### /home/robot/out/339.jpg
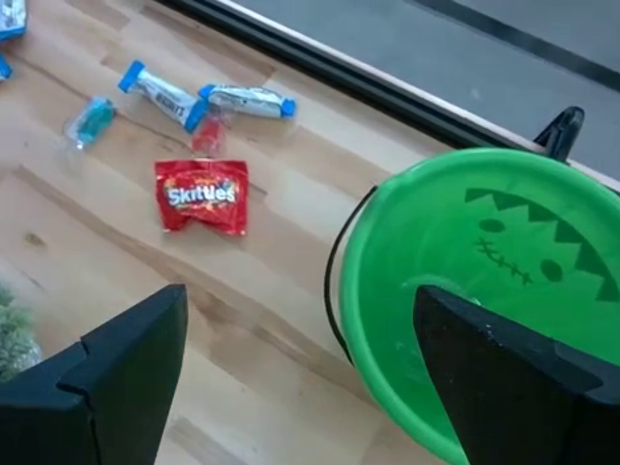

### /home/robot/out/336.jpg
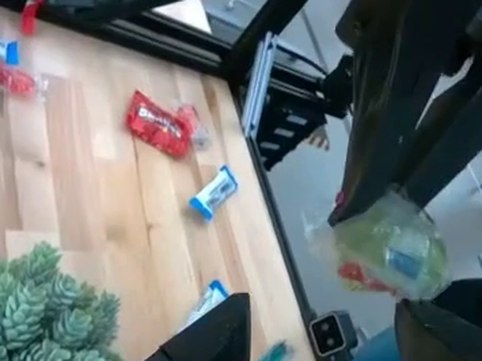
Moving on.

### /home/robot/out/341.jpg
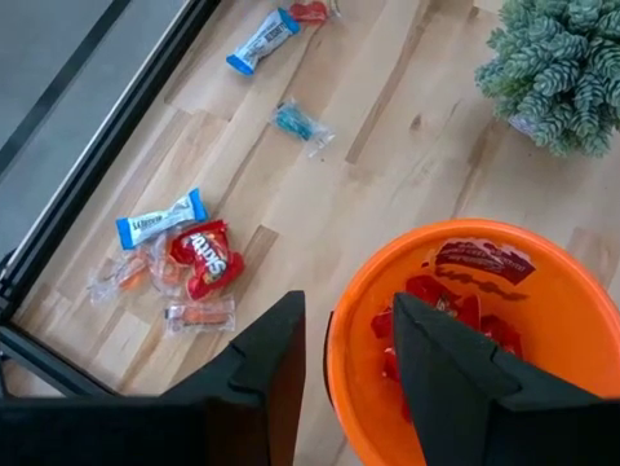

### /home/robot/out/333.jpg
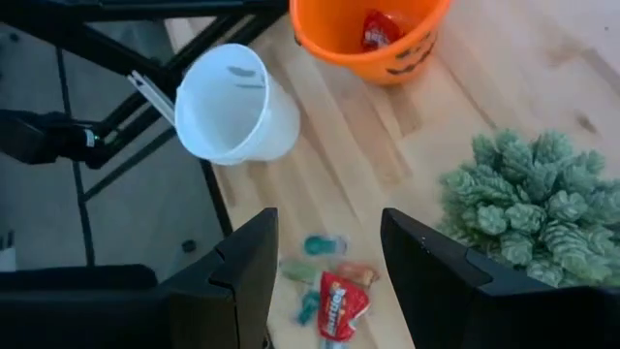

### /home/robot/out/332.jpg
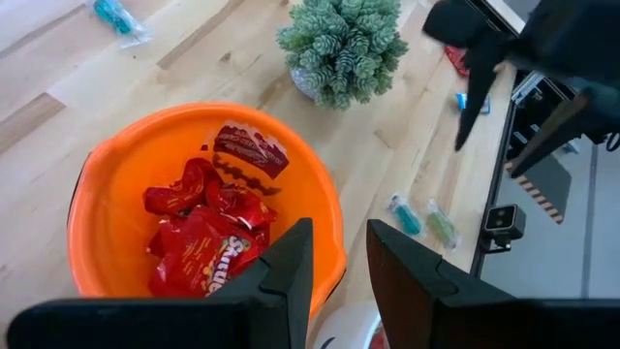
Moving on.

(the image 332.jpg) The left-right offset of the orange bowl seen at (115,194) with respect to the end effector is 5 in to the left.
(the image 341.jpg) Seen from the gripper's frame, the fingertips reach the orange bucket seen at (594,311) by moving 6 in to the right, 3 in down and 4 in forward.
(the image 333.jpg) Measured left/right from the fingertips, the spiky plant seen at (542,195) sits 6 in to the right.
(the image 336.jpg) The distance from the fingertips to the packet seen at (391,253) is 1 in.
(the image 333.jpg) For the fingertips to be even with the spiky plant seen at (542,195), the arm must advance 4 in.
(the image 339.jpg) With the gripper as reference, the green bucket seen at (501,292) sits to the right.
